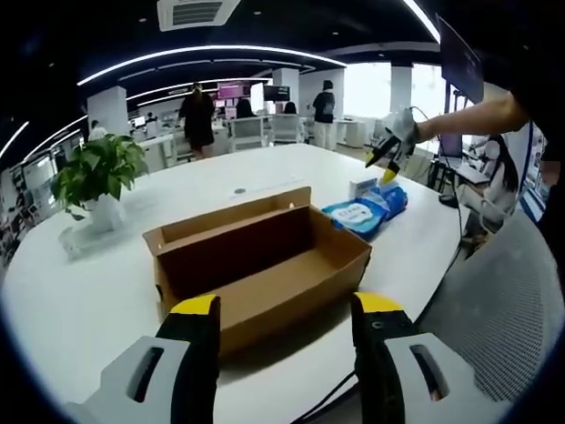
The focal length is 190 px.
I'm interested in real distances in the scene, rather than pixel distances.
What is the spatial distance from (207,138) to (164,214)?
2511mm

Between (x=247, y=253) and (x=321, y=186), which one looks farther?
(x=321, y=186)

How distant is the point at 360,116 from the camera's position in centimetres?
470.9

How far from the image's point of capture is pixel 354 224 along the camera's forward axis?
0.398 m

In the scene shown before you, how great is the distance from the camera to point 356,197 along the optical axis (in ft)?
1.786

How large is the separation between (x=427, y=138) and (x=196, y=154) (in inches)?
116.74

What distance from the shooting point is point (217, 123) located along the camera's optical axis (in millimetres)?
3309

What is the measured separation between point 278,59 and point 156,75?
374.9cm

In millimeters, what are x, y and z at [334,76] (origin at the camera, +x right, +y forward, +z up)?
(1638, 4923, 4360)

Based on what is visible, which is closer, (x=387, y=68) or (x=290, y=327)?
(x=290, y=327)

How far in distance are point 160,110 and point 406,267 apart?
6893 millimetres

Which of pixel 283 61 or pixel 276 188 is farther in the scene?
pixel 283 61

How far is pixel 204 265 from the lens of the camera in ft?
0.940

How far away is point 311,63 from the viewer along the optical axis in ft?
15.950

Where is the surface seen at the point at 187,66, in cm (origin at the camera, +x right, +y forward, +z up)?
(-268.5, 374.4, 404.7)

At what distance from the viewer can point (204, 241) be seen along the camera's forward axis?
0.906ft

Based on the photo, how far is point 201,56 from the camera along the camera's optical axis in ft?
11.393
